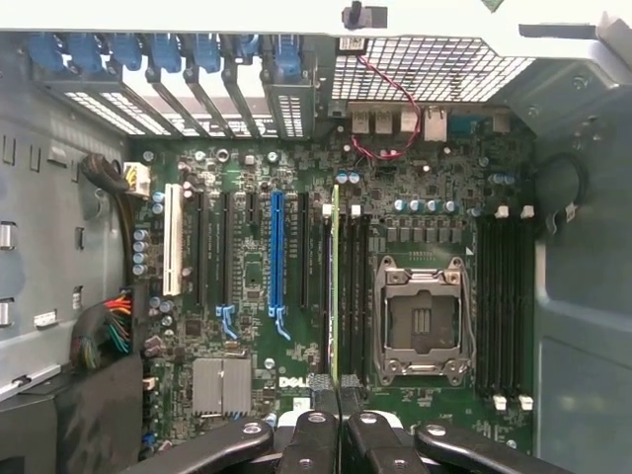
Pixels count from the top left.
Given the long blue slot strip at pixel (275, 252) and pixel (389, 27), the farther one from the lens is the long blue slot strip at pixel (275, 252).
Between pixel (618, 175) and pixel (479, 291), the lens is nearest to pixel (618, 175).
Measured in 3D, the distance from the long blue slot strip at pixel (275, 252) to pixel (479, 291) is 6.6 inches.
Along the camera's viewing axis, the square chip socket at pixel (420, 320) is 12.3 inches out.
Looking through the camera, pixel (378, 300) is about 12.2 inches away.
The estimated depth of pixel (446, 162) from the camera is 12.5 inches.
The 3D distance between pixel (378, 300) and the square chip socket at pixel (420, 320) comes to 1.5 inches.
